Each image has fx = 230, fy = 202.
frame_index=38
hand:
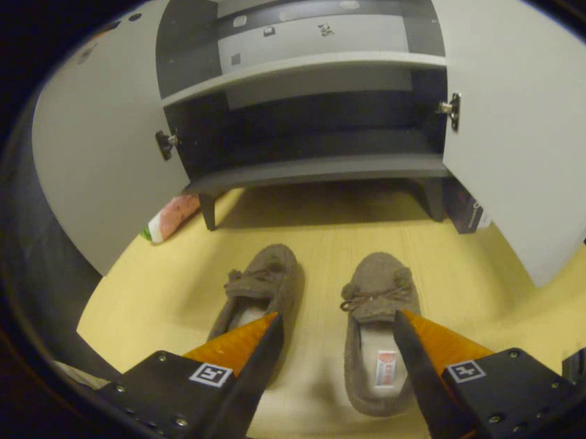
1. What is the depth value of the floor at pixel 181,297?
~33.7 centimeters
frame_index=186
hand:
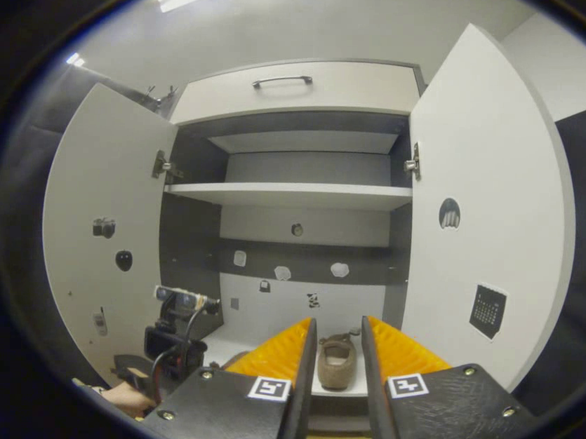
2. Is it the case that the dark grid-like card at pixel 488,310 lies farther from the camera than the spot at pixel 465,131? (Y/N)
N
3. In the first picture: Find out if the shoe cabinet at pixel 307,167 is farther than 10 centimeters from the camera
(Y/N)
Y
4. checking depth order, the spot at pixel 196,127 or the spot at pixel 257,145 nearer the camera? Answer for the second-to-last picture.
the spot at pixel 196,127
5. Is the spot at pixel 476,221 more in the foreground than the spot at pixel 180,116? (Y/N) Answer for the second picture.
Y
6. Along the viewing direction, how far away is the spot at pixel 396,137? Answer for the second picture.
~44.0 centimeters
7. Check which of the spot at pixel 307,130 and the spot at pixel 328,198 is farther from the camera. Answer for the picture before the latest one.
the spot at pixel 307,130
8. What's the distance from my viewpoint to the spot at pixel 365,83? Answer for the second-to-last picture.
~49.0 centimeters
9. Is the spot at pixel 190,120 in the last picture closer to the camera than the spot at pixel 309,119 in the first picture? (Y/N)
Y
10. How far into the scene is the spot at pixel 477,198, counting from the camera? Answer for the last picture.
~13.4 centimeters
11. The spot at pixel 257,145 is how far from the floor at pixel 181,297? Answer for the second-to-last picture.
~42.5 centimeters
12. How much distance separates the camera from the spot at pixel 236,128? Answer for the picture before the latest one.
~57.6 centimeters
